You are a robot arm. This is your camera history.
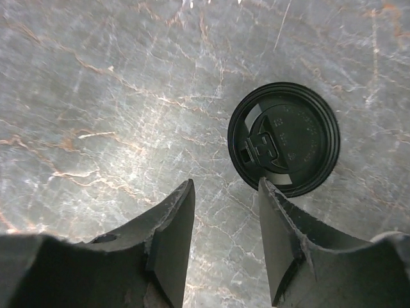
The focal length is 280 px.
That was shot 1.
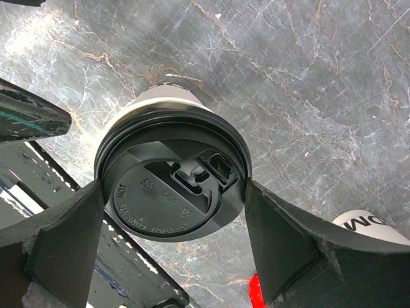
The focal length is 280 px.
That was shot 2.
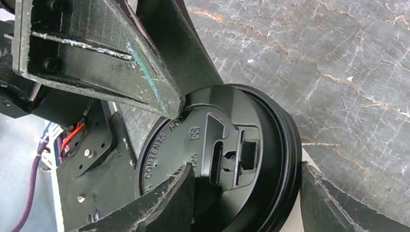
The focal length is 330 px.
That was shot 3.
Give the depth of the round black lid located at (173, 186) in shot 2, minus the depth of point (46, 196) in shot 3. -0.303 m
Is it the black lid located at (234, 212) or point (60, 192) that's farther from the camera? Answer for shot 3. point (60, 192)
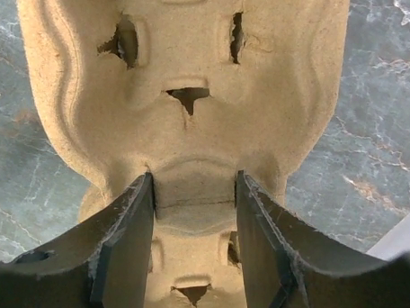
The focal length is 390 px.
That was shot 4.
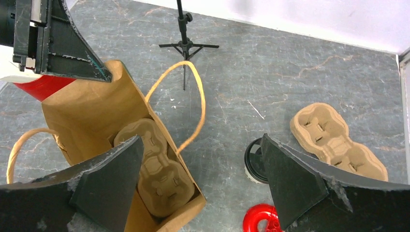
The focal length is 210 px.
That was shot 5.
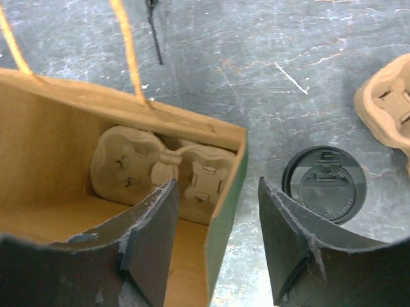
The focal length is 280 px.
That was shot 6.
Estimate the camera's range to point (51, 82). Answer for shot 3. 0.180 m
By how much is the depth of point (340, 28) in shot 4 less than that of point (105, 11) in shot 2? 0.094 m
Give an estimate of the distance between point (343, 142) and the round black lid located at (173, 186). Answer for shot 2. 0.232 m
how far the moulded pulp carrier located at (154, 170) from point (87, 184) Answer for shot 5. 0.376 m
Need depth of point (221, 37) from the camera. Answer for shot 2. 0.246 m
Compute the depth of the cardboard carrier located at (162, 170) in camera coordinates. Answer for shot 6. 0.391 m
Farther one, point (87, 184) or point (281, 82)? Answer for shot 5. point (281, 82)
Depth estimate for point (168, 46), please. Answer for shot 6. 0.453 m
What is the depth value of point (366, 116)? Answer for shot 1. 0.228 m
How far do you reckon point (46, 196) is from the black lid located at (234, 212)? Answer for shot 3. 0.389 m
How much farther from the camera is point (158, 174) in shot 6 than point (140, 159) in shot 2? 0.259 m
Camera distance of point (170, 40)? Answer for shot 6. 0.453 m
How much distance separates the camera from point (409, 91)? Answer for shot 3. 0.219 m
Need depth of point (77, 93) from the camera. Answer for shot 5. 0.282 m
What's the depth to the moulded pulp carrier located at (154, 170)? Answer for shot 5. 0.440 m
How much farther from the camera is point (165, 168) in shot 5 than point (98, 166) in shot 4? 0.303 m
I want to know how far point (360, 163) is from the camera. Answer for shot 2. 0.324 m
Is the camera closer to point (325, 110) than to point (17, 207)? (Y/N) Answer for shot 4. Y
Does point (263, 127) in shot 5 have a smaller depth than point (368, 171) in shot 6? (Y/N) N
